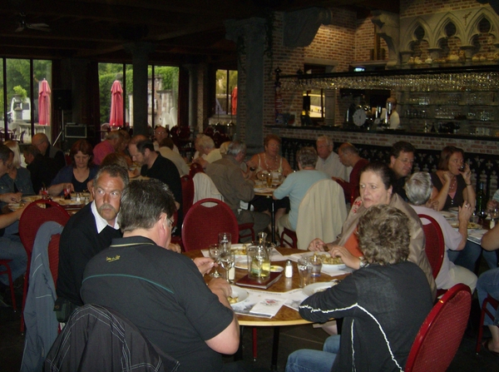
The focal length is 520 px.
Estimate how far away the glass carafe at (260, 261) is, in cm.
242.1
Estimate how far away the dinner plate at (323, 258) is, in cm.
269.0
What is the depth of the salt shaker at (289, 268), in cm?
251.5
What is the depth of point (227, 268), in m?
2.369
